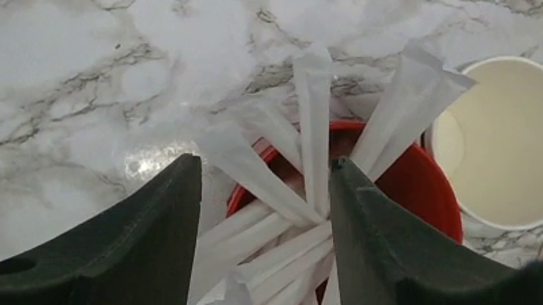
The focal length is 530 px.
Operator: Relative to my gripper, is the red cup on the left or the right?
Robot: right
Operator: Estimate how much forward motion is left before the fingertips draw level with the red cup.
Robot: 5.7cm or so.
